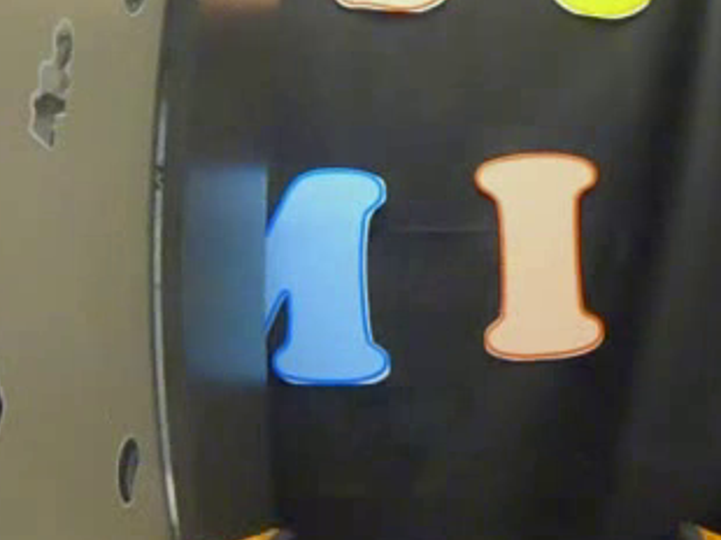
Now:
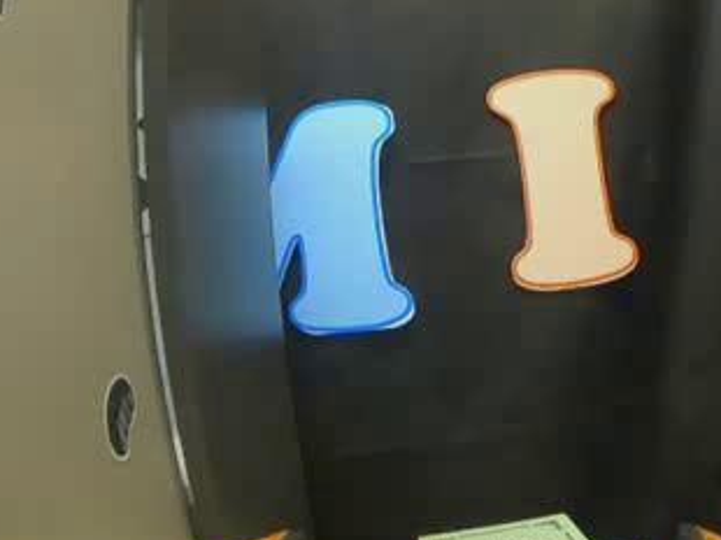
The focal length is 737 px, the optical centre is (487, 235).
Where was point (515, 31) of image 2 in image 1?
[508, 111]
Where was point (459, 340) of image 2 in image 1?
[428, 400]
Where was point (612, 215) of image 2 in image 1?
[583, 294]
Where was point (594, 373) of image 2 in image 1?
[552, 440]
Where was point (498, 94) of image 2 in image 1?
[486, 173]
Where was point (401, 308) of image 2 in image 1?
[377, 366]
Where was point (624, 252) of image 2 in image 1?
[591, 329]
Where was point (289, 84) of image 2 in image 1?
[290, 148]
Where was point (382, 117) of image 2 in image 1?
[375, 187]
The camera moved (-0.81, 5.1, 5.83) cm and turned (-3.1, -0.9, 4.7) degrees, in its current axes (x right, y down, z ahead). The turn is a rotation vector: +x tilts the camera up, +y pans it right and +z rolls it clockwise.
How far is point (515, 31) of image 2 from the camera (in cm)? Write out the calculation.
Same point in image 1: (508, 111)
Lens distortion: too large to triangulate
Estimated depth ≈ 90.9 cm
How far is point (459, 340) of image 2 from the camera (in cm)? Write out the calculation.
Same point in image 1: (428, 400)
Lens distortion: too large to triangulate
Estimated depth ≈ 88.2 cm
